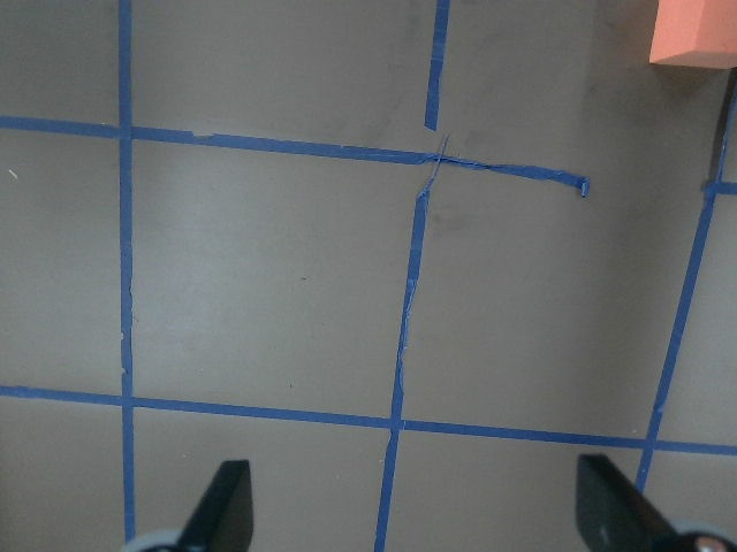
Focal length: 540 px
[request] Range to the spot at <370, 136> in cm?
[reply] ~43.2 centimeters
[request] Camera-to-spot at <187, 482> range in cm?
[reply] ~50.7 centimeters
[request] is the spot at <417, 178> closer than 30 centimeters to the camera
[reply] No
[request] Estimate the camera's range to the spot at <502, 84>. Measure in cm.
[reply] ~42.3 centimeters
